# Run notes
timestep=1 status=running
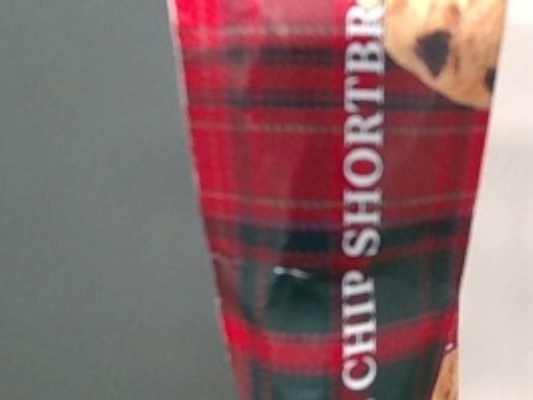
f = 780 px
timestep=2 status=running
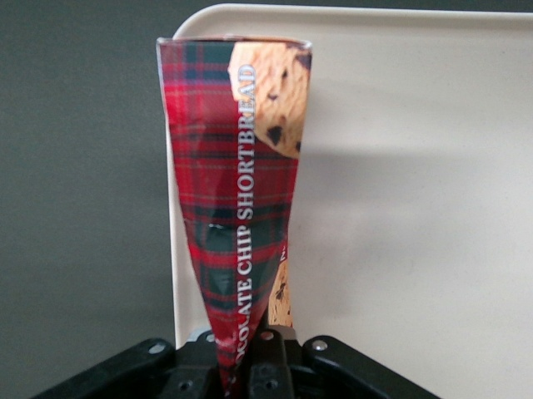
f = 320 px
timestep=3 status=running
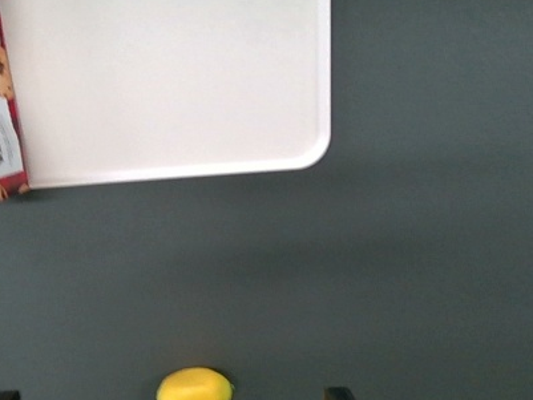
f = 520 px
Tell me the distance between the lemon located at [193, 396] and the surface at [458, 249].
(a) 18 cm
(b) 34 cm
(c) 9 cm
b
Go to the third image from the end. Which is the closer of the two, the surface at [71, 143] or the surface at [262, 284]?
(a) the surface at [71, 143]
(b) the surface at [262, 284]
b
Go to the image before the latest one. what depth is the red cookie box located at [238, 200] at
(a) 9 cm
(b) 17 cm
a
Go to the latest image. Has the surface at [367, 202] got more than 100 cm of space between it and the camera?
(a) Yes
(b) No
b
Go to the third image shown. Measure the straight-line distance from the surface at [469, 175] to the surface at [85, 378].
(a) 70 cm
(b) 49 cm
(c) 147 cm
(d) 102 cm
b
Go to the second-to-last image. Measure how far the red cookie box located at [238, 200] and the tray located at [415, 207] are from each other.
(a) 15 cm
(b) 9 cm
a
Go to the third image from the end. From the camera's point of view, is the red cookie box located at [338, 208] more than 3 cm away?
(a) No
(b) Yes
b
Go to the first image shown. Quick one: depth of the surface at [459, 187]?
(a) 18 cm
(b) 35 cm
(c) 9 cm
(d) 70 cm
c
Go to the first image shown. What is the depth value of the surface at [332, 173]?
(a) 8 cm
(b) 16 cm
a
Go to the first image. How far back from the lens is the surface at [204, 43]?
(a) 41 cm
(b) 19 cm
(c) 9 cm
c
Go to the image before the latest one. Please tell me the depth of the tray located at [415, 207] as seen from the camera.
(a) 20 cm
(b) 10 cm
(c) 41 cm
a
